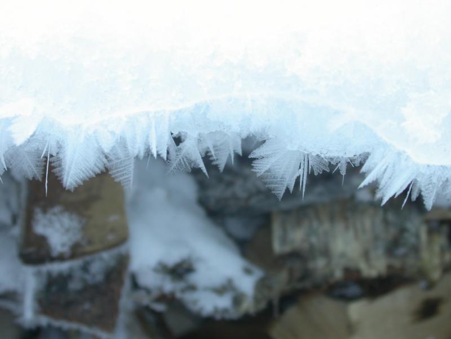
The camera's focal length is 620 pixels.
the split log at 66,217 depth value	24.9 inches.
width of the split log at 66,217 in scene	4.3 inches.
